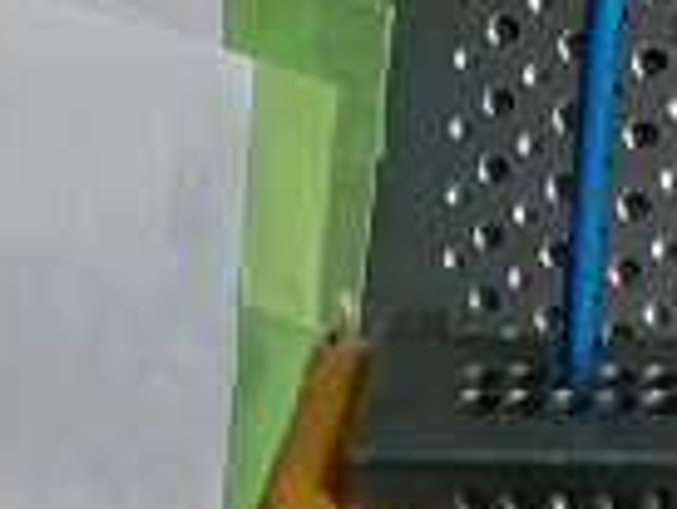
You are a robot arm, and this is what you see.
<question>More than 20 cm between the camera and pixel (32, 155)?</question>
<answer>yes</answer>
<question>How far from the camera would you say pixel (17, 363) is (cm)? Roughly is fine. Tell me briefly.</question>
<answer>In camera coordinates, pixel (17, 363) has a depth of 53 cm.</answer>
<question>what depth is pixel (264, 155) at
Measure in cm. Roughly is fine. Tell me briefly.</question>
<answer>Pixel (264, 155) sits 43 cm from the camera.</answer>
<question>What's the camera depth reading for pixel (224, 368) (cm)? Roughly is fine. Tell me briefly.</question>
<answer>The photo places pixel (224, 368) at a depth of 48 cm.</answer>
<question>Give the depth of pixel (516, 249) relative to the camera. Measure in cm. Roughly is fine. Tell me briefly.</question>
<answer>The photo places pixel (516, 249) at a depth of 41 cm.</answer>
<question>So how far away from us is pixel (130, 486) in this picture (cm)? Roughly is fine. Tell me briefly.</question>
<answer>Along the camera's viewing axis, pixel (130, 486) is 53 cm out.</answer>
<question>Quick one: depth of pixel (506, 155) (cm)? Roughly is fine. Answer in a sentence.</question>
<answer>As far as I can tell, pixel (506, 155) is 39 cm from the camera.</answer>
